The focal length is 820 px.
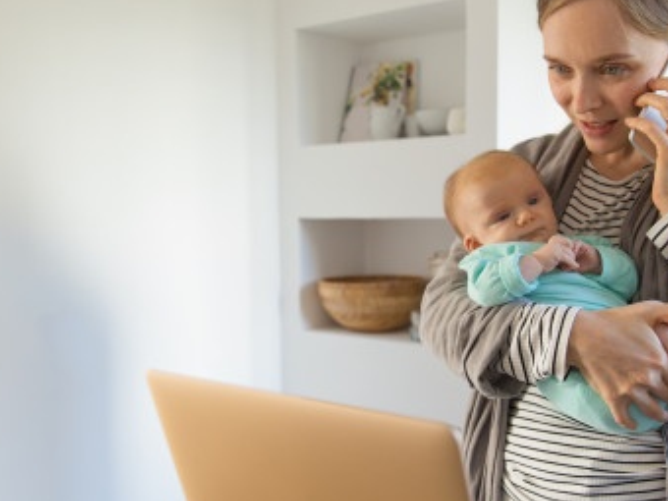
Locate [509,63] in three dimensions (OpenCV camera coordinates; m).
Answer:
(0.46, -0.48, 2.12)

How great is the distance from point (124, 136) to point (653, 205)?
56.0 inches

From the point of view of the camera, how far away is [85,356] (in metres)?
2.02

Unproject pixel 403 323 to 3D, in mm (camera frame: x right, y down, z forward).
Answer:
(214, 221, 2485)

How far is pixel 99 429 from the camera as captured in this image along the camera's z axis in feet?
6.72

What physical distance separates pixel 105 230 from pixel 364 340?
0.79 metres

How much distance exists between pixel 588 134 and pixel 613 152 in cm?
7

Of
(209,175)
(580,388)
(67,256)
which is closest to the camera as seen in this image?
(580,388)

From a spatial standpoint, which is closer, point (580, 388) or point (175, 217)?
point (580, 388)

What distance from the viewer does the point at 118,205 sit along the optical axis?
2.09 meters

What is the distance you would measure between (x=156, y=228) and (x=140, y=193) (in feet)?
0.33

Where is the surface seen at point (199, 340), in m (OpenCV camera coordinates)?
(-0.37, 0.25, 2.31)

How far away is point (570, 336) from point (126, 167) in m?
1.44

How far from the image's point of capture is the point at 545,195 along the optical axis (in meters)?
1.18

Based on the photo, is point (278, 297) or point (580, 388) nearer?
point (580, 388)

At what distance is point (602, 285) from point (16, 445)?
138 centimetres

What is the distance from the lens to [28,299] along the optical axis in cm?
190

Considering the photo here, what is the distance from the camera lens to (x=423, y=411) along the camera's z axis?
2.28m

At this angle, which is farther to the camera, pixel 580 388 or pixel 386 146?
pixel 386 146

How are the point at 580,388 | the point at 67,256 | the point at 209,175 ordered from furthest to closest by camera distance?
1. the point at 209,175
2. the point at 67,256
3. the point at 580,388

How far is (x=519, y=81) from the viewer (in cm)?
217

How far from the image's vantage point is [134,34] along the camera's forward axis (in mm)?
2123

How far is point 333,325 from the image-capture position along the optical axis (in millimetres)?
2629
